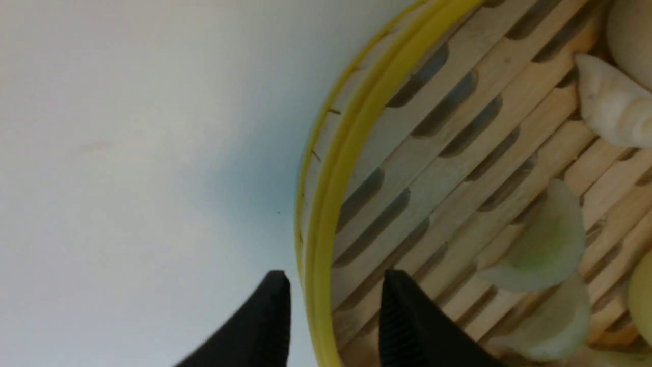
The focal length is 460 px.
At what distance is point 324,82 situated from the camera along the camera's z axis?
6.63 inches

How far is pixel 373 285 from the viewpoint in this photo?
0.604 feet

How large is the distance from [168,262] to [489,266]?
0.418 feet

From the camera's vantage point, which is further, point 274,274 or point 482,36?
point 482,36

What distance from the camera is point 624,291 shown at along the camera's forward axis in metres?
0.202

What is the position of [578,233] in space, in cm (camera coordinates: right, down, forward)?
(10.0, 1.8, 18.5)

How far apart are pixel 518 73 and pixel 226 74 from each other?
4.30 inches

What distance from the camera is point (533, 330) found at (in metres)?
0.188

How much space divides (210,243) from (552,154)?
14.0 centimetres

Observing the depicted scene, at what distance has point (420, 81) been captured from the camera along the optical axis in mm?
173

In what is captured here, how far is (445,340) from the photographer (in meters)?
0.081

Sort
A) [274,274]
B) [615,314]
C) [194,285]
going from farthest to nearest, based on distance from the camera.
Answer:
[615,314]
[194,285]
[274,274]

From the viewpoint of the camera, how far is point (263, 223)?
18.0 cm

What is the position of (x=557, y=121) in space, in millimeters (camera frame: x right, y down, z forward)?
(91, -27, 183)

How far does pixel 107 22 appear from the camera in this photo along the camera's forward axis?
156 millimetres

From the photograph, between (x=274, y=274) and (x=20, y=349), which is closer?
(x=274, y=274)

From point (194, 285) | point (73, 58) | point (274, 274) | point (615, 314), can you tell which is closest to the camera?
point (274, 274)

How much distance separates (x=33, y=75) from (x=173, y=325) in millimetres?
104

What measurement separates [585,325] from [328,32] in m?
0.155

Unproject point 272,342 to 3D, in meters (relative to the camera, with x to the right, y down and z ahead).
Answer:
(-0.011, 0.029, 0.087)

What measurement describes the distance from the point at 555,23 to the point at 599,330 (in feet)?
0.433

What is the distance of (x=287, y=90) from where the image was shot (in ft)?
0.548

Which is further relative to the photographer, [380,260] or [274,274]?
[380,260]
